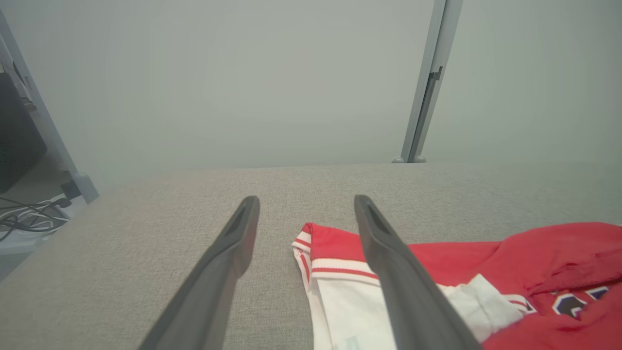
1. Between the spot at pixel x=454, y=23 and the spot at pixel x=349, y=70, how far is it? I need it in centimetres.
~28.2 centimetres
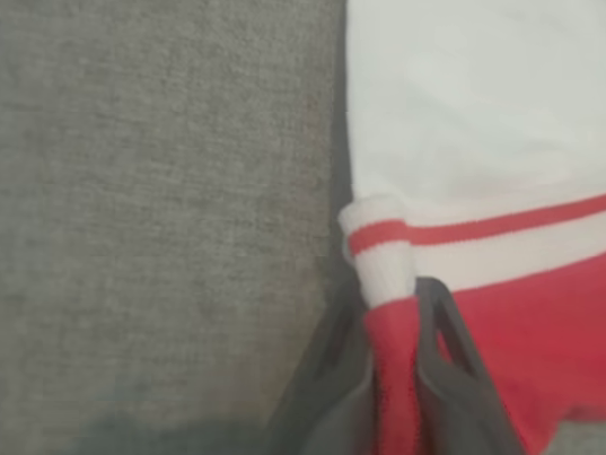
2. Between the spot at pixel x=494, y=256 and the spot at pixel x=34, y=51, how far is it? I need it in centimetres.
~9.9 centimetres
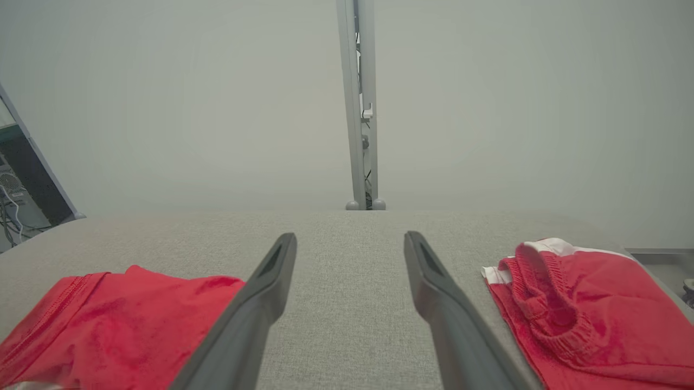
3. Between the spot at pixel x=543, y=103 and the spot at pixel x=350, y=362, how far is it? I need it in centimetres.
~68.0 centimetres
